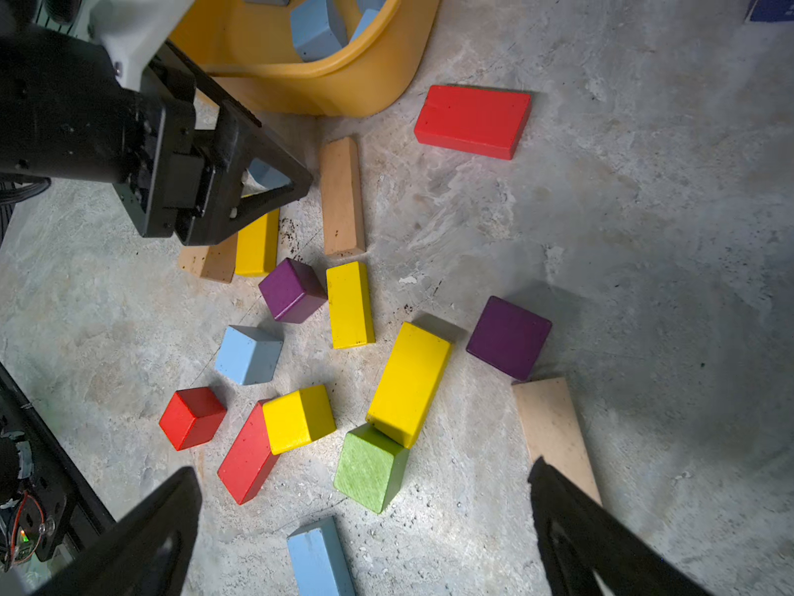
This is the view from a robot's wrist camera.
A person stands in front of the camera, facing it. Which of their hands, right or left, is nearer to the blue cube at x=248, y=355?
right
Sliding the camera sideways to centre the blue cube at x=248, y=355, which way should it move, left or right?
left
